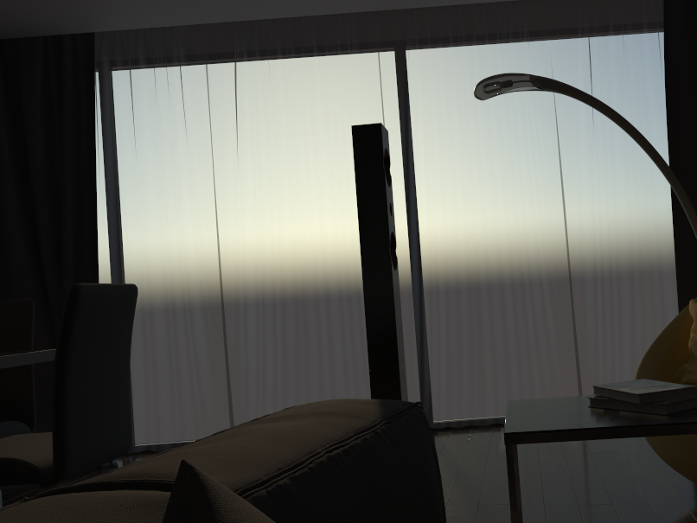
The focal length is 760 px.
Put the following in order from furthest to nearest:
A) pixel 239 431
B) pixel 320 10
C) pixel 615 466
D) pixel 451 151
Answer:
1. pixel 451 151
2. pixel 320 10
3. pixel 615 466
4. pixel 239 431

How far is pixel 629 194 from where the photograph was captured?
4.59 meters

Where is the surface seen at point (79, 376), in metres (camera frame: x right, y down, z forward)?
(-0.78, 0.34, 2.35)

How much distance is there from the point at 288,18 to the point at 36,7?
1438mm

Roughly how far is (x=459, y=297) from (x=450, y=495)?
1.72 meters

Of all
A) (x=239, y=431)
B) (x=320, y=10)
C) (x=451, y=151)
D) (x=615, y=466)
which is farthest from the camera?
(x=451, y=151)

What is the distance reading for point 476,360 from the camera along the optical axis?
4713mm

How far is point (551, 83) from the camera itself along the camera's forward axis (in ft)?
10.7

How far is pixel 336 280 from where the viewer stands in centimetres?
487

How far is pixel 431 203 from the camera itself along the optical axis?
4798 millimetres

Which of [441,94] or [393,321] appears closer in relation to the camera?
[393,321]

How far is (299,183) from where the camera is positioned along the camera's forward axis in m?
4.89

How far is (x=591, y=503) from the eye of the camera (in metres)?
2.84

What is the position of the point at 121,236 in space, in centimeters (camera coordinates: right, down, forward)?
(-141, -16, 505)

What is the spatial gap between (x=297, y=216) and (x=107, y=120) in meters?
1.34

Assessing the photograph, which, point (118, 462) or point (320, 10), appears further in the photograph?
point (118, 462)

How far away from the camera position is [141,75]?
504 centimetres

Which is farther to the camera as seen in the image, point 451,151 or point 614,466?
point 451,151

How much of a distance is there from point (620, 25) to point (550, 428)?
3856 mm

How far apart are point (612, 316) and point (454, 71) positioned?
6.09 feet

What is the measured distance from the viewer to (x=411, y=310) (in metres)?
4.80

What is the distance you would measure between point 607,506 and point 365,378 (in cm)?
222

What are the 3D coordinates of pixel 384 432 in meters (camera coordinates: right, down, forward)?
(0.06, 0.28, 1.23)
